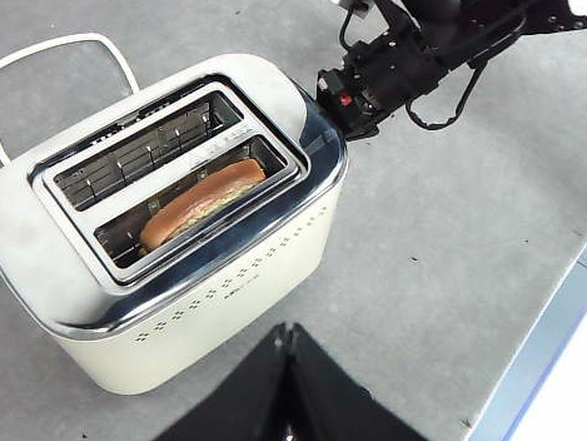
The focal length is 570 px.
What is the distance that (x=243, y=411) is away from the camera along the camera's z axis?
89 mm

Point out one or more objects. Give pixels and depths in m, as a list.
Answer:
- toaster [215, 271]: 0.370 m

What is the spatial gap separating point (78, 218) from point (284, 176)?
142 mm

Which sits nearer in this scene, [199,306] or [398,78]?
[199,306]

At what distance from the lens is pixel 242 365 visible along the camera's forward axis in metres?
0.106

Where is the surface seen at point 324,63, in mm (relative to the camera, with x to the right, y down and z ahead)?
(38, -193, 702)

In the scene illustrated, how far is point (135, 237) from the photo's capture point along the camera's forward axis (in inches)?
15.14

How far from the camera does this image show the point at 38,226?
1.213ft

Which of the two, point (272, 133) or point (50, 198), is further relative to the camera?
point (272, 133)

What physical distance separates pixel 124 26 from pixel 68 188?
37.3 centimetres

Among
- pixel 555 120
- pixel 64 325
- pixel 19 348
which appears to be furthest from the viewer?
pixel 555 120

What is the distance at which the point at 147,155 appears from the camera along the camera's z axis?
44.3 cm

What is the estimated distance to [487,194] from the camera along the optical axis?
0.627m

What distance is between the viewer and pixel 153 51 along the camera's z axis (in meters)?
0.690

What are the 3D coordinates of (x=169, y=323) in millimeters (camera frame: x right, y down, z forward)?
(-85, 71, 386)

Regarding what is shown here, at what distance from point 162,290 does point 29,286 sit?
0.268 feet

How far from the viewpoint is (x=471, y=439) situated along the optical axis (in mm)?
507

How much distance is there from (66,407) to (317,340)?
0.227 m
